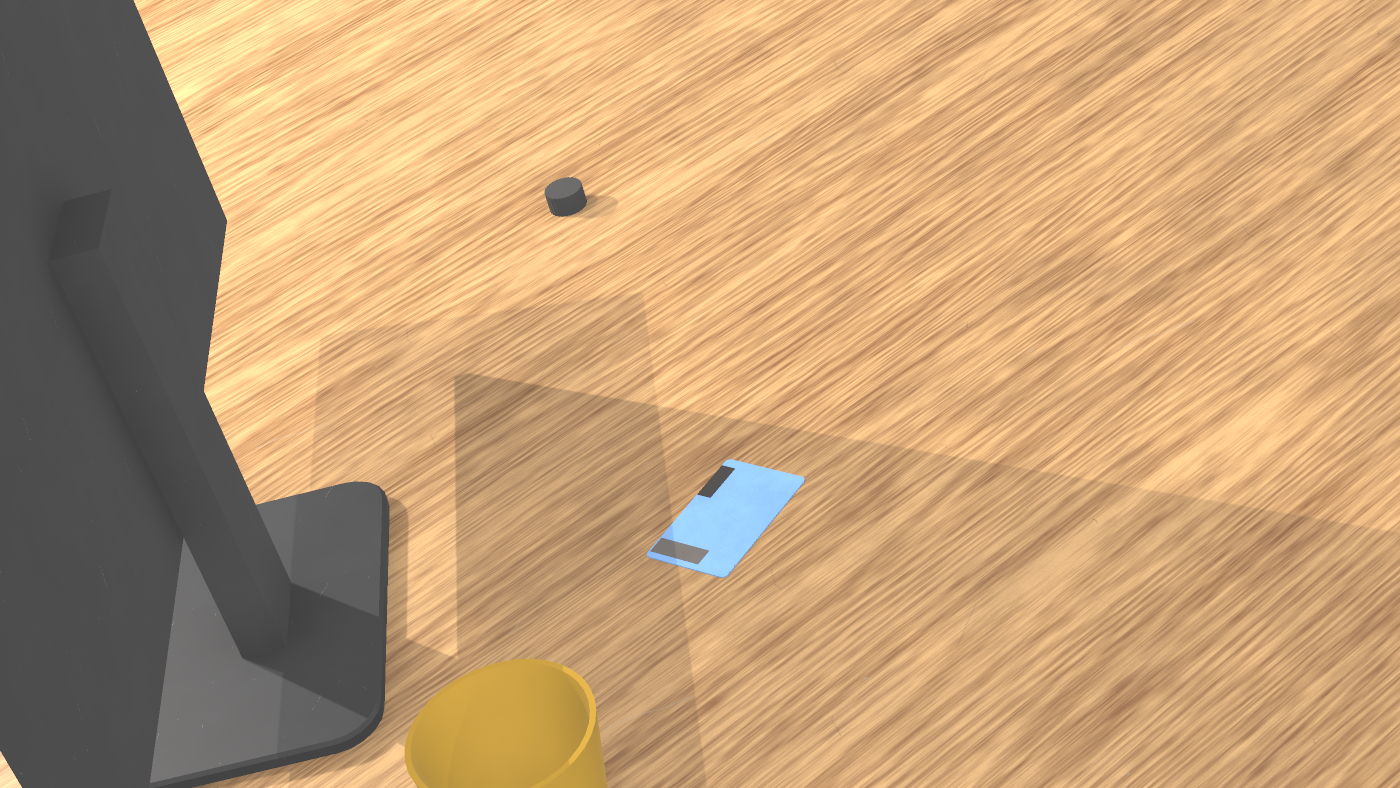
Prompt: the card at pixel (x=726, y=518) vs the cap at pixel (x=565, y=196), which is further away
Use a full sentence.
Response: Of the card at pixel (x=726, y=518) and the cap at pixel (x=565, y=196), the one sitting further away is the cap.

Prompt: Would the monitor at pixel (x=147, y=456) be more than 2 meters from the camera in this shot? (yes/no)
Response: no

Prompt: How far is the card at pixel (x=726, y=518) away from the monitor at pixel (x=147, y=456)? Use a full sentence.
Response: The distance of the card at pixel (x=726, y=518) from the monitor at pixel (x=147, y=456) is about 0.32 meters.

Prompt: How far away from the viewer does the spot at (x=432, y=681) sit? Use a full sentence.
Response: Along the camera's viewing axis, the spot at (x=432, y=681) is 1.24 meters out.

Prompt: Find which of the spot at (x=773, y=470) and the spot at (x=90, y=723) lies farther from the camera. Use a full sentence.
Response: In this photo, of the spot at (x=773, y=470) and the spot at (x=90, y=723), the more distant one is the spot at (x=773, y=470).

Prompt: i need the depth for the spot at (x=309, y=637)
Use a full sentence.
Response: The spot at (x=309, y=637) sits 1.27 meters from the camera.

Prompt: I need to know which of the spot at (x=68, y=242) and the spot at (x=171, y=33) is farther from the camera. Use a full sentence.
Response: Of the pair the spot at (x=68, y=242) and the spot at (x=171, y=33), the one farther out is the spot at (x=171, y=33).

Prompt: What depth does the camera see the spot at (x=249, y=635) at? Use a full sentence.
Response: The spot at (x=249, y=635) has a depth from the camera of 1.26 meters.

